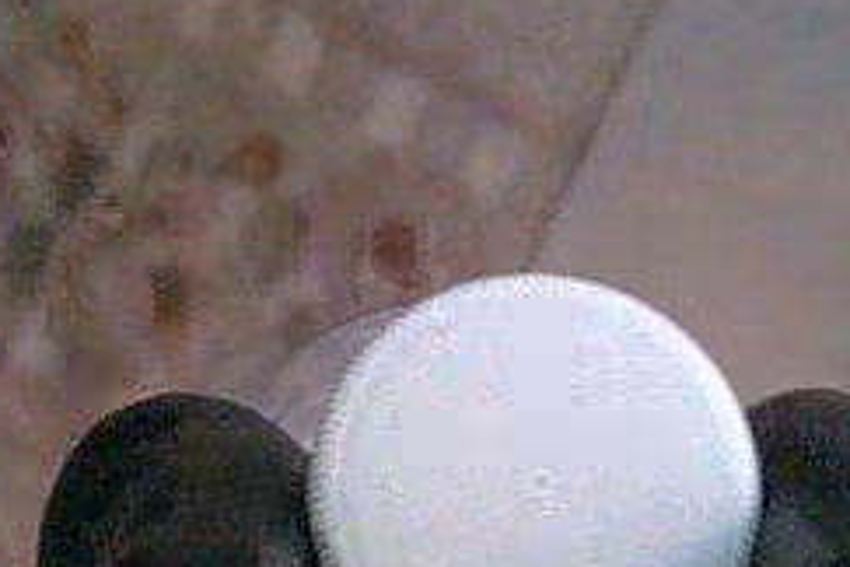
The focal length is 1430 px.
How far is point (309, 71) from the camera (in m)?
0.648
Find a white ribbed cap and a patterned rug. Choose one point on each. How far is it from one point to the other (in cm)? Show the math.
White ribbed cap: at (533, 488), depth ≈ 8.6 cm
Patterned rug: at (197, 61), depth ≈ 65.7 cm
Offset in the image plane ≈ 19.4 cm
Depth offset = 65.7 - 8.6 = 57.1 cm
Distance = √(offset in the image plane² + depth offset²) = √(19.4² + 57.1²) = 60.3 cm
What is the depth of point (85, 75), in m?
0.668
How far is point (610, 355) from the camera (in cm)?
9.0
